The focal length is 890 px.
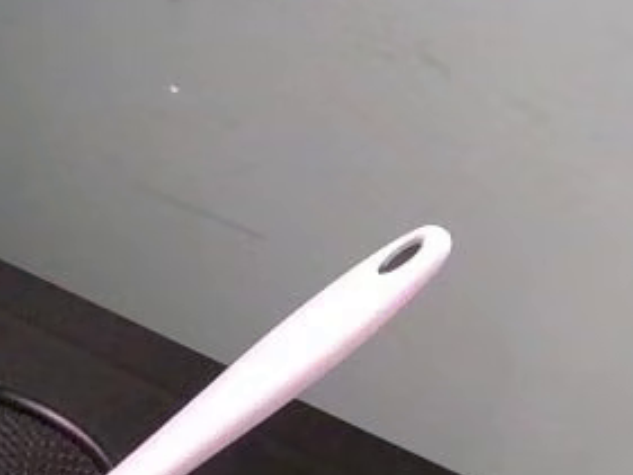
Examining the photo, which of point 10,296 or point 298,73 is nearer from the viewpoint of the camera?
point 10,296

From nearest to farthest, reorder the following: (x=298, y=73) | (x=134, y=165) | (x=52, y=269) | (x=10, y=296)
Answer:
(x=10, y=296) → (x=298, y=73) → (x=134, y=165) → (x=52, y=269)

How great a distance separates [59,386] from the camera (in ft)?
1.26

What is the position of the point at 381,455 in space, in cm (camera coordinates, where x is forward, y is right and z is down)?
(41.0, 3.1, 10.3)

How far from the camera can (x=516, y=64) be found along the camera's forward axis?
26.25 inches

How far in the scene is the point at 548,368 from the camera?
2.366 feet

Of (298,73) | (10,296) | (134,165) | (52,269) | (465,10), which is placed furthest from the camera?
(52,269)

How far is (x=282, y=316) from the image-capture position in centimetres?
77.6

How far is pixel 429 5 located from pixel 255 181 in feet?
0.65

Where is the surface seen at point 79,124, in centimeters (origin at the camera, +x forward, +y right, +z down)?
(78.8, -20.7, -9.8)

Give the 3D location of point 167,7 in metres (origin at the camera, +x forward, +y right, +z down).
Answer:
(0.735, -0.120, -0.184)

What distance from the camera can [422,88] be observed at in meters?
0.69

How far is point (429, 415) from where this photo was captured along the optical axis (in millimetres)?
764

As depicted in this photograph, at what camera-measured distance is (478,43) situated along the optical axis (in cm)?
67.1

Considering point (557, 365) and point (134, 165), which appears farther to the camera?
point (134, 165)

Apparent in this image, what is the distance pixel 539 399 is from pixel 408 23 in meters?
0.32

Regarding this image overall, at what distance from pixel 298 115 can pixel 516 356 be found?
265 millimetres

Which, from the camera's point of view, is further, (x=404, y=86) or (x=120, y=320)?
(x=404, y=86)

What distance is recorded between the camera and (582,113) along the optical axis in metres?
0.66

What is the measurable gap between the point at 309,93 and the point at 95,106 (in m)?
0.19

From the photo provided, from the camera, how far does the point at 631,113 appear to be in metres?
0.65

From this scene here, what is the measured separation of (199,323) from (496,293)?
0.27 meters

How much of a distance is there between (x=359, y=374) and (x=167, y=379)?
0.38m
